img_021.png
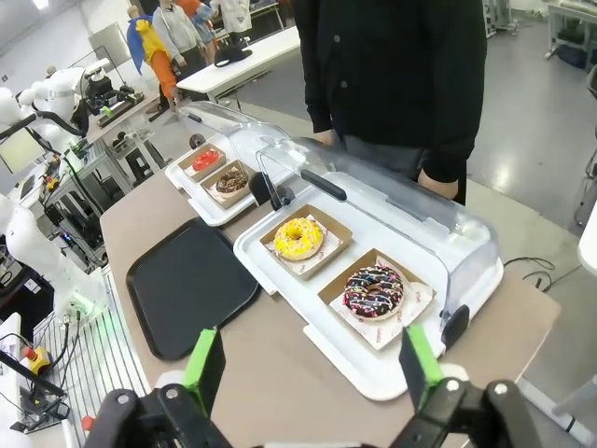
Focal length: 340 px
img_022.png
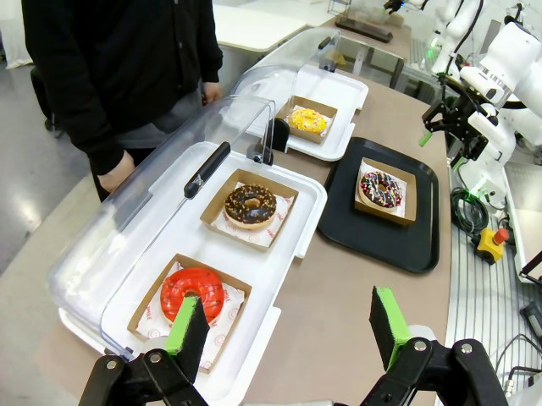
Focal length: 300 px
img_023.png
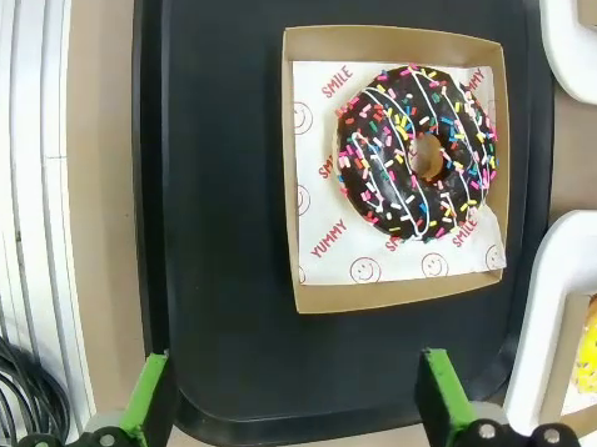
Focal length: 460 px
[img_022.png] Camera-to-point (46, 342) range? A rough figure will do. around 35 centimeters
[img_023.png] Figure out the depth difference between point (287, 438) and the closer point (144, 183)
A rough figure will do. around 4 centimeters
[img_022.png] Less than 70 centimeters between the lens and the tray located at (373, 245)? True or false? true
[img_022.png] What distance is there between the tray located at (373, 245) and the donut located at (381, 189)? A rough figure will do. around 13 centimeters
